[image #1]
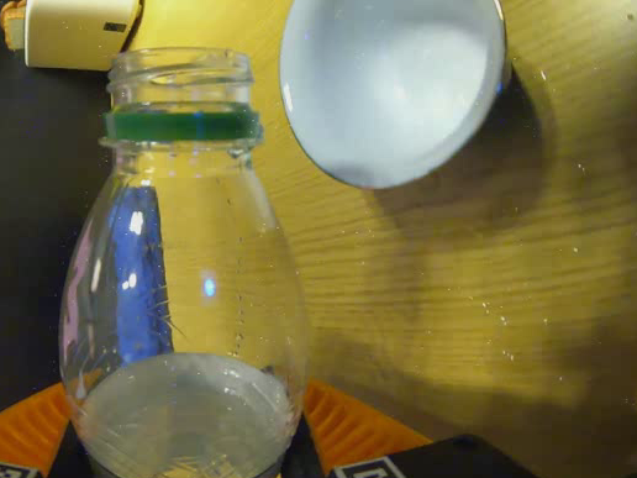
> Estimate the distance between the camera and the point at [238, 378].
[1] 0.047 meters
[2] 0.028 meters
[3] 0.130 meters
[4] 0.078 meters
4
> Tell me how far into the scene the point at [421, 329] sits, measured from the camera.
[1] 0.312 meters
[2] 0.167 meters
2
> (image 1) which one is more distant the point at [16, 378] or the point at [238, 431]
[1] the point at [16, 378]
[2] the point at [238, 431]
1
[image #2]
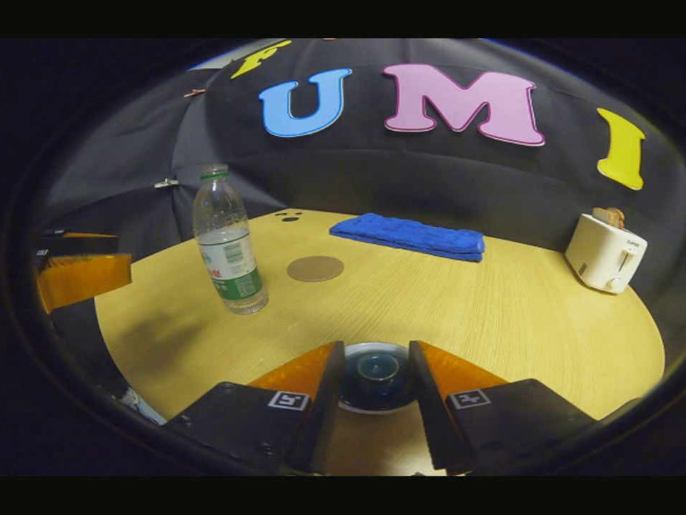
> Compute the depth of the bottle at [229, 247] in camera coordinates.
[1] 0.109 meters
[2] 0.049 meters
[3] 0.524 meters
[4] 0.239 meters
4
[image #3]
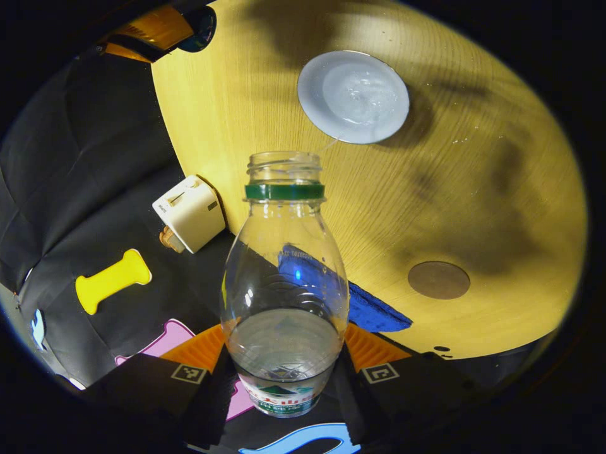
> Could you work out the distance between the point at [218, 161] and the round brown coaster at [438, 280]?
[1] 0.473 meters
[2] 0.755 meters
1
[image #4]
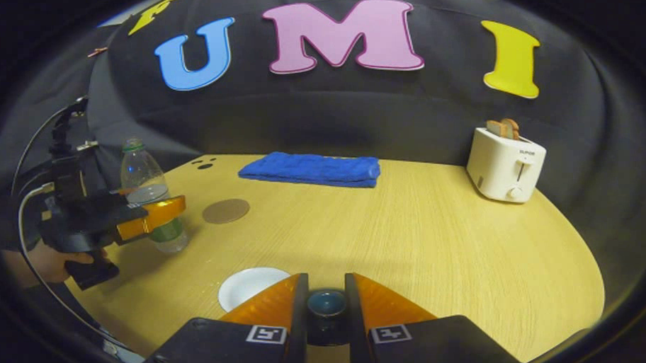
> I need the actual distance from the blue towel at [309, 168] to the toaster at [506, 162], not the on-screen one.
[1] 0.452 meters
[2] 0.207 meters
1
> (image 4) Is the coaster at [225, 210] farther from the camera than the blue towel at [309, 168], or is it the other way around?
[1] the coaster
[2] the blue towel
2
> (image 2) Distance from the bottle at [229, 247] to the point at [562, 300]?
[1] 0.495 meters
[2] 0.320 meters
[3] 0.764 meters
1
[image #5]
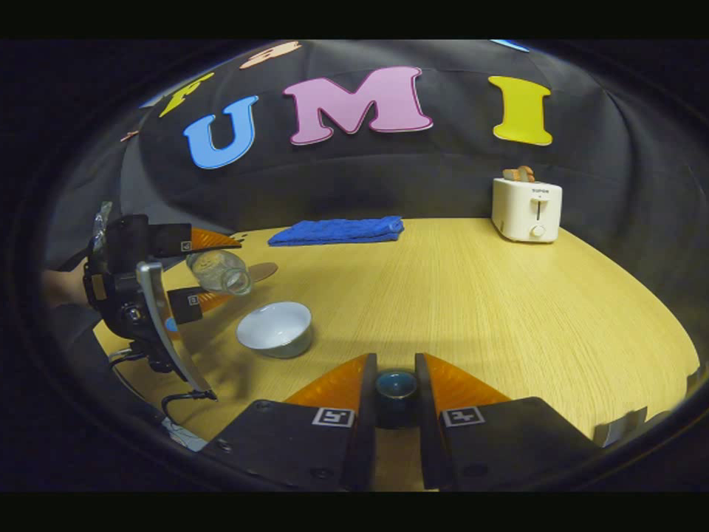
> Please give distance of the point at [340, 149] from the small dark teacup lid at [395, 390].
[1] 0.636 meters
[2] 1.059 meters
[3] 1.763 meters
1
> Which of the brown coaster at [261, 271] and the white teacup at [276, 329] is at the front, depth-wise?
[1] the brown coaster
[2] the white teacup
2
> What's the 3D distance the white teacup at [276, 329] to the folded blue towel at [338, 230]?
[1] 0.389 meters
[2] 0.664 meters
1
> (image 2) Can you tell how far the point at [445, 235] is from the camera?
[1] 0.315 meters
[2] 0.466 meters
2
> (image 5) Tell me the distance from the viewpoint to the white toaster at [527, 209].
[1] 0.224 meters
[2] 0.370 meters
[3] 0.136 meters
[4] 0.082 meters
2
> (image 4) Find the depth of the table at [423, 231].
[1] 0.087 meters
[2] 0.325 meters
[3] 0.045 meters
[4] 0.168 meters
2
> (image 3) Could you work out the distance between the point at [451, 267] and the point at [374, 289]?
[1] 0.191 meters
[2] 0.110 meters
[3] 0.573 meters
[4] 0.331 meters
1
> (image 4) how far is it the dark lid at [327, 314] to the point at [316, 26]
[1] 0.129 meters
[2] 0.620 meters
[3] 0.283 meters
2
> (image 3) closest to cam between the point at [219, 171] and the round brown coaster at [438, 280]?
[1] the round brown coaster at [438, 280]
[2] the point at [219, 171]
1
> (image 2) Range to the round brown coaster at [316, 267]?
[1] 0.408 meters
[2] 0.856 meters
1
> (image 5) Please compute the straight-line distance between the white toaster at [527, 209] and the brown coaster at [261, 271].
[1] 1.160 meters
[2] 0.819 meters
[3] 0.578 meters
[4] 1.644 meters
3
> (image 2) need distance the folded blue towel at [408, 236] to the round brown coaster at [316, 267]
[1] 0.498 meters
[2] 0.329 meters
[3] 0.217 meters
3
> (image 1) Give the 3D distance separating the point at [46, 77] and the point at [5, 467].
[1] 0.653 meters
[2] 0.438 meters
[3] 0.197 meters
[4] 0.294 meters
1
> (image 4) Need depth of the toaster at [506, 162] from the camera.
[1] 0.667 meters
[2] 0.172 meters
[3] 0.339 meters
3
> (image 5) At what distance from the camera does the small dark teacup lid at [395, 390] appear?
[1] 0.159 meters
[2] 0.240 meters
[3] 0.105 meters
3
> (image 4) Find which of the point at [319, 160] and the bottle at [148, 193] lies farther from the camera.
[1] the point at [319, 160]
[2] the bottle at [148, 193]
1
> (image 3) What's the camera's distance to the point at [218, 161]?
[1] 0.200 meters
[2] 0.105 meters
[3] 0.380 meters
3
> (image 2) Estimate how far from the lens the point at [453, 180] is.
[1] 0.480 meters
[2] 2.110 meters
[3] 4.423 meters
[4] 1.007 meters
1
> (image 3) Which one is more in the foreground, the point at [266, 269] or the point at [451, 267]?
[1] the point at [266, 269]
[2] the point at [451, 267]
1
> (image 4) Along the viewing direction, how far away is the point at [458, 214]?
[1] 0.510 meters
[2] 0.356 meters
2
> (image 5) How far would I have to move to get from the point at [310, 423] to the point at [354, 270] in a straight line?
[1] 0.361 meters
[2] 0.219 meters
1
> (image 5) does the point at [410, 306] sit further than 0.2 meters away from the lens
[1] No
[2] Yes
2
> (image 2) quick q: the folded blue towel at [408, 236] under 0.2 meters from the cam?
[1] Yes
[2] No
2
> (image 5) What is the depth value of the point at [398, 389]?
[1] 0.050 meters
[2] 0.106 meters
2
